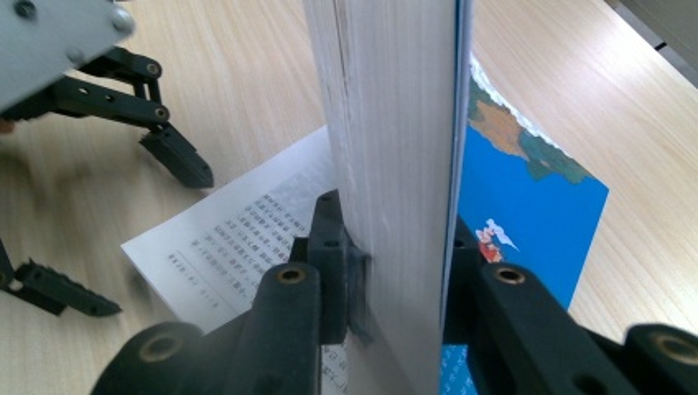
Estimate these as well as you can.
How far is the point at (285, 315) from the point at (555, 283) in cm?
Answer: 21.4 cm
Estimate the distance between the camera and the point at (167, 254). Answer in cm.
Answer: 17.8 cm
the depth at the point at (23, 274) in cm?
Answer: 14.0 cm
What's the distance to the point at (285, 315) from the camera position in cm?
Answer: 6.0 cm
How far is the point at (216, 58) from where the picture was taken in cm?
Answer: 27.0 cm
